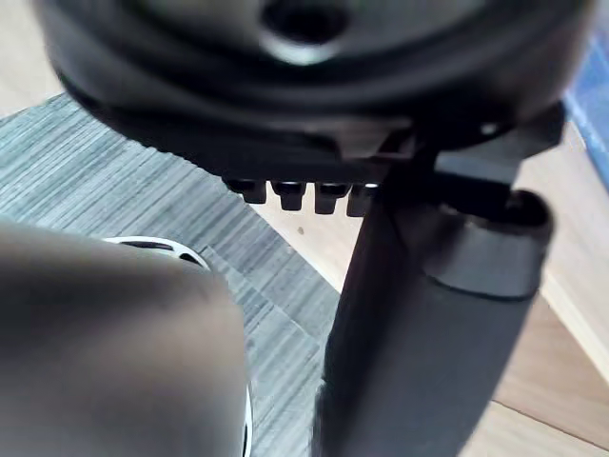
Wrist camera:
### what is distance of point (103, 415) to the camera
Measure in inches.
Roughly 2.2 inches from the viewpoint.

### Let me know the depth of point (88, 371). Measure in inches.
Roughly 2.2 inches from the viewpoint.

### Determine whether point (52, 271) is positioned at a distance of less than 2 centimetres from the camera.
No.

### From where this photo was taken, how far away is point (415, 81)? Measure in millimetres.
Roughly 41 millimetres from the viewpoint.

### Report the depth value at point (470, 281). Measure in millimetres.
Maybe 42 millimetres.

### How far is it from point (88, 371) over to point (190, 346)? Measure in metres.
Around 0.024 metres.

